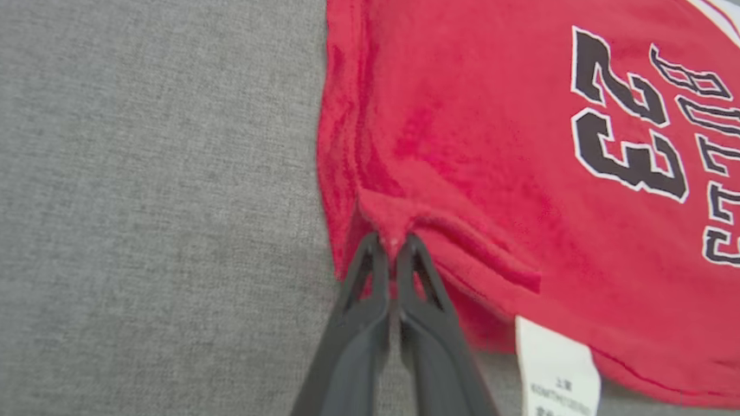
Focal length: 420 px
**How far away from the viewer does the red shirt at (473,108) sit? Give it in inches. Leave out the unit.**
8

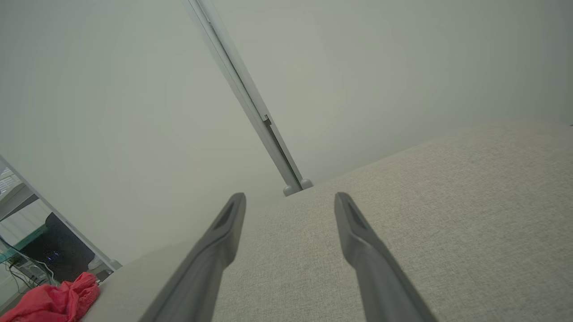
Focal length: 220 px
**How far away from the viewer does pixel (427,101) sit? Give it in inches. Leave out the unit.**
26

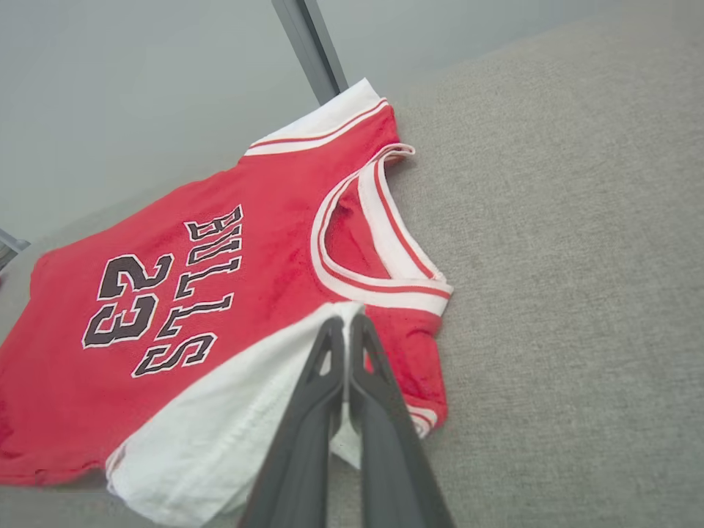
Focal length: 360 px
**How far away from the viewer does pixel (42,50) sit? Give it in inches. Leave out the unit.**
25

